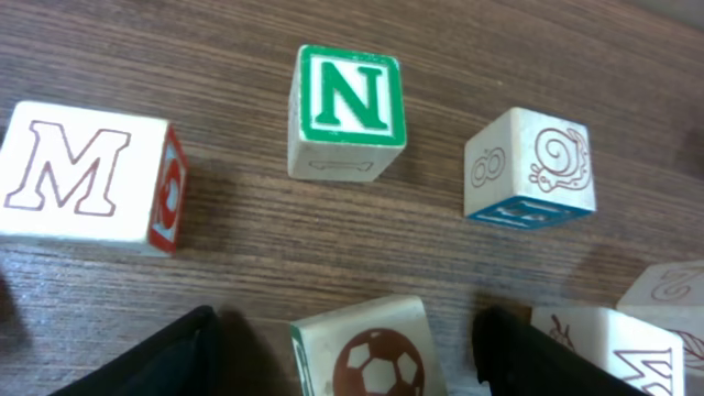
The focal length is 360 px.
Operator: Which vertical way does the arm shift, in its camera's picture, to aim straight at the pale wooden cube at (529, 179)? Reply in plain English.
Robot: Camera frame says up.
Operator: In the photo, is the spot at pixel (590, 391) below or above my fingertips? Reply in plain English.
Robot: In the photo, the spot at pixel (590, 391) is below the fingertips.
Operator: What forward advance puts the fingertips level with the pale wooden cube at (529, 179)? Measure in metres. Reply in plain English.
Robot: Looks like 0.030m.
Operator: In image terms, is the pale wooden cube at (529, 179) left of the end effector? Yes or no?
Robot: No.
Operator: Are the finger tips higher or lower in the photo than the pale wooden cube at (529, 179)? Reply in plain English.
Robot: In the photo, the finger tips appear lower than the pale wooden cube at (529, 179).
